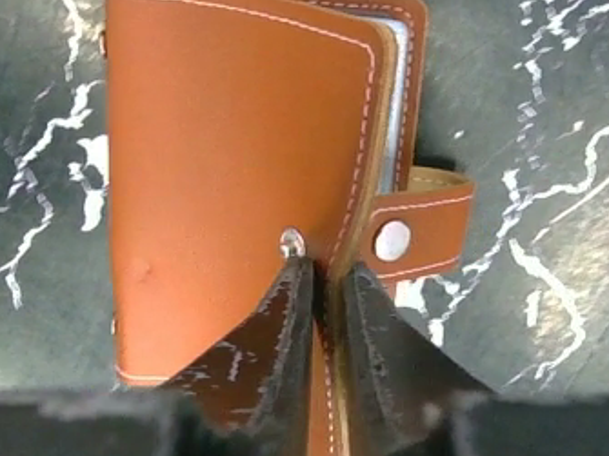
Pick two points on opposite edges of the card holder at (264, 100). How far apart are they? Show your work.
Real size ≈ 8.6 cm
Opposite edges: (110, 181), (455, 173)
Size in the image = sqrt((455 - 110)^2 + (181 - 173)^2) = 345 px
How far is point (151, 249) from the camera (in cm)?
16.9
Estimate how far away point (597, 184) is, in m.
0.184
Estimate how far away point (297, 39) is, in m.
0.134
